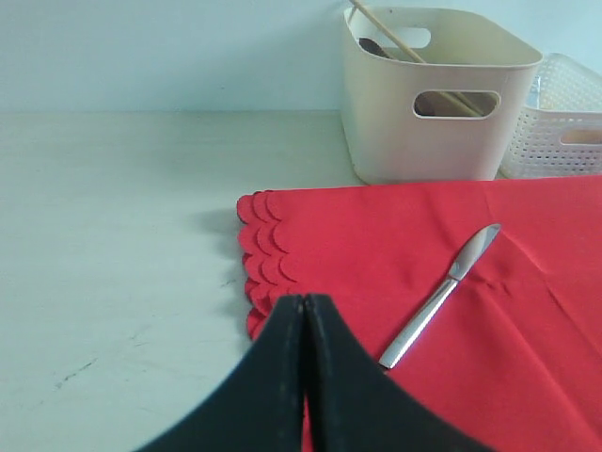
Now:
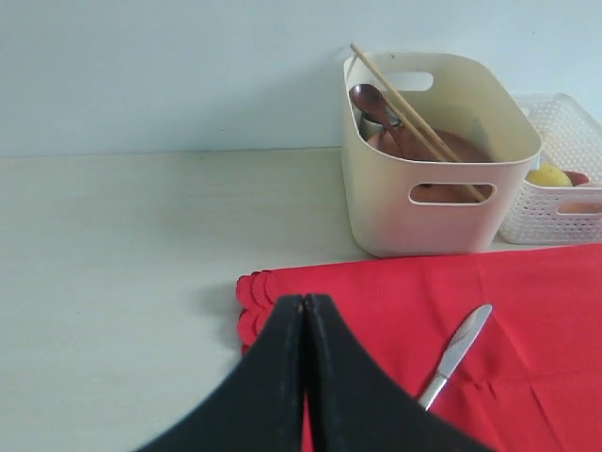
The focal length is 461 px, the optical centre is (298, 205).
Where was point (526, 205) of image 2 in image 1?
[529, 134]
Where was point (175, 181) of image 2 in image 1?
[174, 132]
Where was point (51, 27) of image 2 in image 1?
out of view
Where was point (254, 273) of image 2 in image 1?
[256, 193]
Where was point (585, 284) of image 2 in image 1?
[594, 208]
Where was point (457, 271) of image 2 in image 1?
[463, 195]
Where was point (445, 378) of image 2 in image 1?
[456, 280]
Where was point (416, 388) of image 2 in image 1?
[426, 289]
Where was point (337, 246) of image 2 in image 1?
[339, 183]
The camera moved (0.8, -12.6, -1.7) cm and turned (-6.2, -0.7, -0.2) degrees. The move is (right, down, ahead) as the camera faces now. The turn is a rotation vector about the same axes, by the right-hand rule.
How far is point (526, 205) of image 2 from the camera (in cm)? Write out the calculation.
Match in image 1: (529, 134)
Lens distortion: small
With the camera's turn undone = (529, 134) rotated by (6.2, 0.7, 0.2) degrees = (542, 82)
Shift in y = 82 - 205 = -123 px
Pixels from centre = 82 - 205 = -123 px
Depth = (focal length × move down - pixels from centre × move ahead) / shift = (461 × (-12.6) - (-123) × (-1.7)) / (-123) = (-5808.6 - 209.1) / (-123) = -6017.7 / (-123) = 48.9 cm
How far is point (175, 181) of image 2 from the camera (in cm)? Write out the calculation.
Match in image 1: (174, 132)
Lens distortion: small
With the camera's turn undone = (174, 132) rotated by (6.2, 0.7, 0.2) degrees = (178, 80)
Shift in y = 80 - 181 = -101 px
Pixels from centre = 80 - 205 = -125 px
Depth = (focal length × move down - pixels from centre × move ahead) / shift = (461 × (-12.6) - (-125) × (-1.7)) / (-101) = (-5808.6 - 212.5) / (-101) = -6021.1 / (-101) = 59.6 cm
